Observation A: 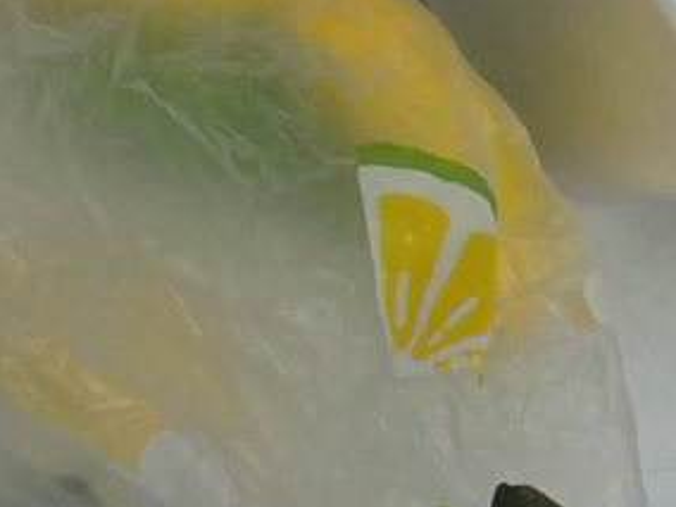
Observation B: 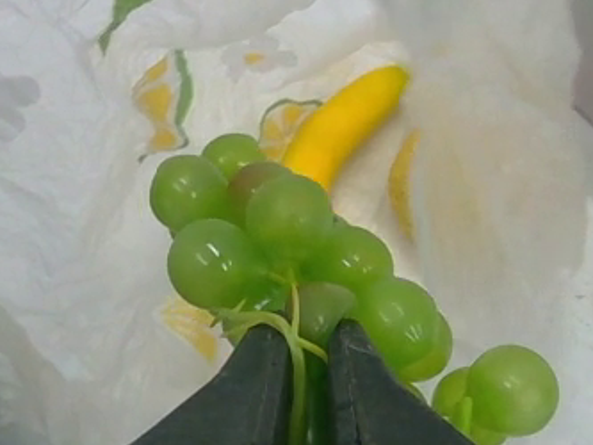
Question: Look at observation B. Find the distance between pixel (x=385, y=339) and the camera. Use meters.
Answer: 0.153

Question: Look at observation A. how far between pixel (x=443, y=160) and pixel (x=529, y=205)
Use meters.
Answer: 0.032

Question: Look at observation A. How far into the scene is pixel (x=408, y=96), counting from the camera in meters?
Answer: 0.241

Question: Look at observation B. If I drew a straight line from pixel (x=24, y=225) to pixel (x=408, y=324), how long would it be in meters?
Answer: 0.205

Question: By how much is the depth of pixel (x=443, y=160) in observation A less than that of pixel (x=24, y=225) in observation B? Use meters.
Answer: 0.080

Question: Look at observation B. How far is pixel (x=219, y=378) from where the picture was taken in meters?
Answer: 0.107

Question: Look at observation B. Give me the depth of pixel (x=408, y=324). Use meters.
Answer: 0.154

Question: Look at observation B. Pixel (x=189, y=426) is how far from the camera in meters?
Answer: 0.090

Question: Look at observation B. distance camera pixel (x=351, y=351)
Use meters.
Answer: 0.119

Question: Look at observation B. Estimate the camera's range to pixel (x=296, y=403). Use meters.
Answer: 0.126

